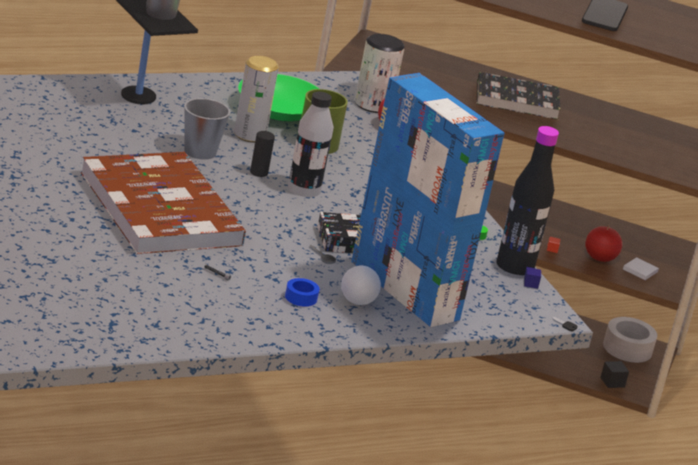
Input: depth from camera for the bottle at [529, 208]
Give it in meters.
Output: 3.3
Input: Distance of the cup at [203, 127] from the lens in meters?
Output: 3.4
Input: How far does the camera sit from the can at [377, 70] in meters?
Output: 3.7
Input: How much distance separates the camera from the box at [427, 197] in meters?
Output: 3.1
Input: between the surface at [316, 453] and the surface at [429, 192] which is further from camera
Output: surface at [316, 453]
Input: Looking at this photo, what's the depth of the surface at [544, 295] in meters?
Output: 3.3
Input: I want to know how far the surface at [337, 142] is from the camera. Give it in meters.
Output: 3.6
